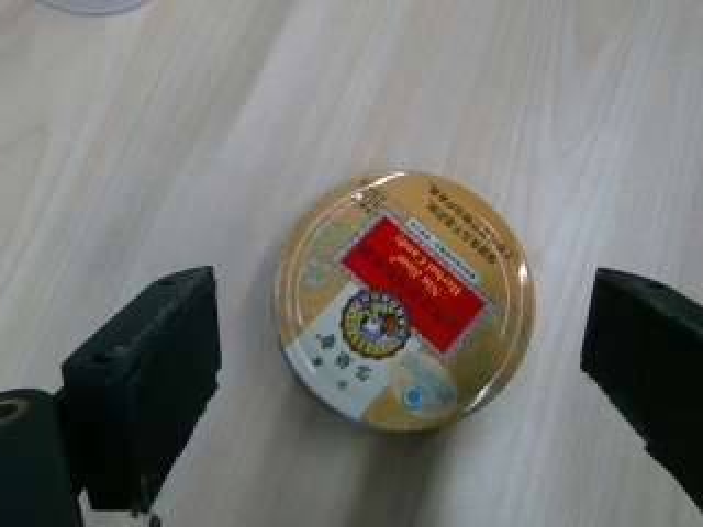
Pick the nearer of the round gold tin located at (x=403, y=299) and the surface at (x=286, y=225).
round gold tin located at (x=403, y=299)
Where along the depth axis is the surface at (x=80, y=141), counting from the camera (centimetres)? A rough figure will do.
16
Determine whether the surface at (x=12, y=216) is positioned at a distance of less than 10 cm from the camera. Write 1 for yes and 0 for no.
0
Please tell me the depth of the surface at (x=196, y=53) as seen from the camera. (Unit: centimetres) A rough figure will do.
17
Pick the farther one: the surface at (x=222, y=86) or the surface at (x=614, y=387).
surface at (x=222, y=86)
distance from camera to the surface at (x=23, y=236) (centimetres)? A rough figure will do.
15
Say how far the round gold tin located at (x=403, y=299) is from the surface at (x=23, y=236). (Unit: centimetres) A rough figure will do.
12
